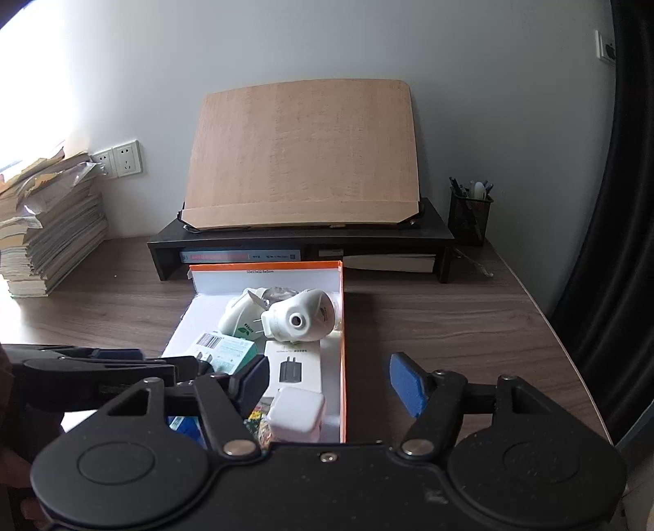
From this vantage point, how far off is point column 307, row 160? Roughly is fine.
~453 millimeters

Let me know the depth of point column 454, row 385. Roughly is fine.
~85 millimeters

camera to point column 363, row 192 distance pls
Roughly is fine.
~447 millimeters

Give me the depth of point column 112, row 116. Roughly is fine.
~511 millimeters

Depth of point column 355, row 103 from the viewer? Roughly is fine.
~446 millimeters

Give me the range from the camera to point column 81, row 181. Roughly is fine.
~540 millimeters

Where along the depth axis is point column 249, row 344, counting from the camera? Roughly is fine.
~308 millimeters

